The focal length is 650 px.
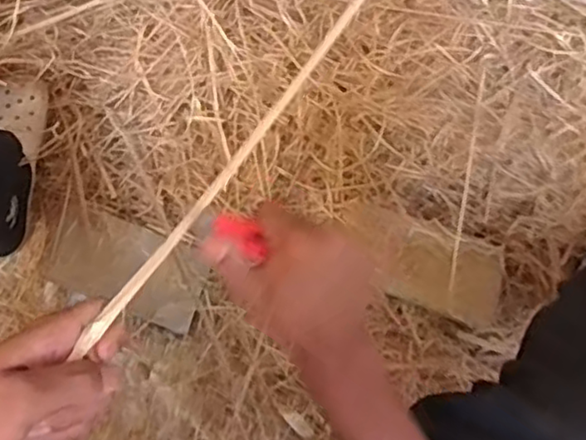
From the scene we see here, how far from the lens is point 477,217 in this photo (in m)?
0.92

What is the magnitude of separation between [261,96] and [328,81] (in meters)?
0.09

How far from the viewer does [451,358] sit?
0.91 metres

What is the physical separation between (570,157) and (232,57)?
0.43 meters

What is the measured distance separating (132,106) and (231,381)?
0.39 meters

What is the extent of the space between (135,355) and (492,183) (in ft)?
1.71

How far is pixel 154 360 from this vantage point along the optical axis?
88.7 cm

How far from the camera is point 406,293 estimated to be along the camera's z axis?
2.919ft

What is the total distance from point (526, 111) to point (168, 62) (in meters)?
0.47

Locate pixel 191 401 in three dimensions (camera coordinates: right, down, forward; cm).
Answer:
(-13.6, 22.8, 88.5)

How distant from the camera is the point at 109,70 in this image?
0.91 metres

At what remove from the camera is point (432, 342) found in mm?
907

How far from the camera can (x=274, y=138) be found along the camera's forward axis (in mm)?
901

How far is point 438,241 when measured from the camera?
88.2 centimetres

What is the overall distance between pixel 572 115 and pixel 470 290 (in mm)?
249

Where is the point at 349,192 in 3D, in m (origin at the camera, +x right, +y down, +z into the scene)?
(0.073, -0.043, 0.924)

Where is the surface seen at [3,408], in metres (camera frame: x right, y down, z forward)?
(-0.144, 0.092, 0.326)

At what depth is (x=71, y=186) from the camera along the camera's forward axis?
867 millimetres
